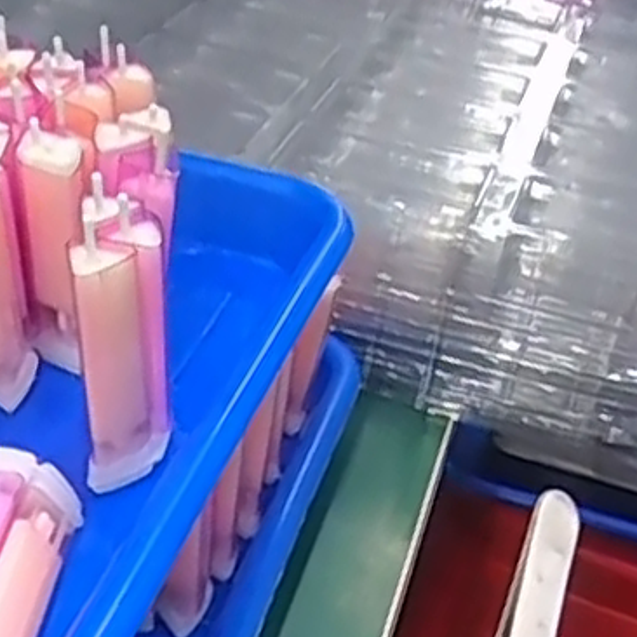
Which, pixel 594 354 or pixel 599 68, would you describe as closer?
pixel 594 354

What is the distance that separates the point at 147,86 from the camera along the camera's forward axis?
327 mm

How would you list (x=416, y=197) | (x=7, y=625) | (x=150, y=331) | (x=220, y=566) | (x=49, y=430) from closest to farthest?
1. (x=7, y=625)
2. (x=150, y=331)
3. (x=49, y=430)
4. (x=220, y=566)
5. (x=416, y=197)

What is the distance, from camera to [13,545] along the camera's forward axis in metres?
0.240

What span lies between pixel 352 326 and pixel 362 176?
75 millimetres

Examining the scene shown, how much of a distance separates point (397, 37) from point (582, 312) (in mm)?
262

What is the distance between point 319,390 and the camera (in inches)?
16.35

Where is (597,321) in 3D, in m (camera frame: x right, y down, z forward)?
(0.105, 0.001, 0.402)

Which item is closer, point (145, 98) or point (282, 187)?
point (145, 98)

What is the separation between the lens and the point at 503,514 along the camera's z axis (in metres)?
0.809

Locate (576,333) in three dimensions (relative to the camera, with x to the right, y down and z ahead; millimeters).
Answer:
(98, 5, 405)

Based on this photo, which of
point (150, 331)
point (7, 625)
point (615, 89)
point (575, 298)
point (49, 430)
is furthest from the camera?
point (615, 89)

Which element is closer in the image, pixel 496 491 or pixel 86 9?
pixel 86 9

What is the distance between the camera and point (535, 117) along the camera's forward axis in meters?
0.546

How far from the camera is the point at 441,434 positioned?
441 mm

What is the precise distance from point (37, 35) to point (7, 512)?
0.401 metres

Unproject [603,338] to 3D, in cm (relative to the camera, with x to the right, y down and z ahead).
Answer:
(10.7, 0.7, 40.2)

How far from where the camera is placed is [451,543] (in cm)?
80.7

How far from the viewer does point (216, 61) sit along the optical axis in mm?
559

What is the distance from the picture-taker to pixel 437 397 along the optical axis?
43.9cm

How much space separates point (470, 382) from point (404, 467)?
0.157 ft

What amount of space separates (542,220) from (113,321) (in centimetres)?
24.8

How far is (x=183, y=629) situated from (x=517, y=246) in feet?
0.613
